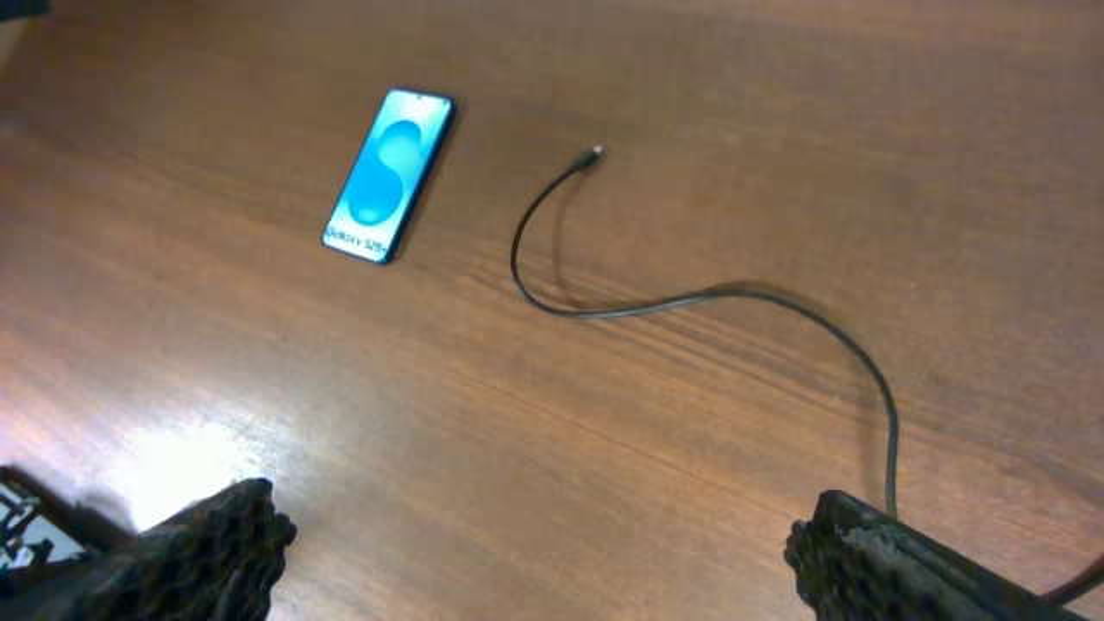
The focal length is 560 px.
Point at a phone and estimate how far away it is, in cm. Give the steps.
Location: (376, 199)
Edge pixels: (354, 254), (423, 94)
Apparent span = √((423 − 354)² + (254 − 94)²) = 174 px
Actual span ≈ 15.8 cm
Distance from the camera = focal length × actual span / apparent span = 560 × 15.8 / 174 = 50.9 cm
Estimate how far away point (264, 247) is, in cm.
52.3
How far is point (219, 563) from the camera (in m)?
0.08
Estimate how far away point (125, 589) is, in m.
0.06
